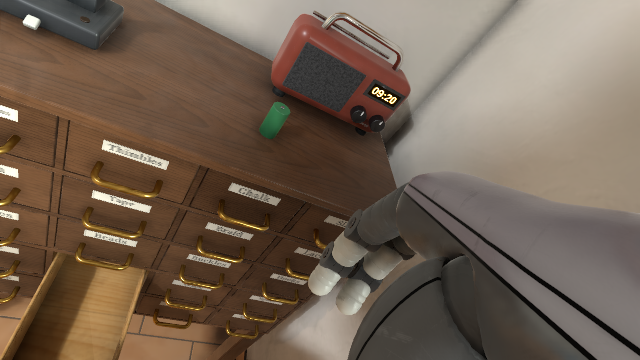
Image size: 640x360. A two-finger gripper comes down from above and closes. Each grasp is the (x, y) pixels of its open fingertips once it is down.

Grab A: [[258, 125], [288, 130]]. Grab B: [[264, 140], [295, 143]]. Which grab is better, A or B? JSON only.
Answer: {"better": "A", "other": "misses"}

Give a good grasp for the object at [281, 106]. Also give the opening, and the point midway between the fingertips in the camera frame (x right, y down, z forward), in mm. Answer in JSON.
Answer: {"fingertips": [[257, 114], [287, 133]], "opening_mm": 47, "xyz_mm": [-65, -77, 469]}

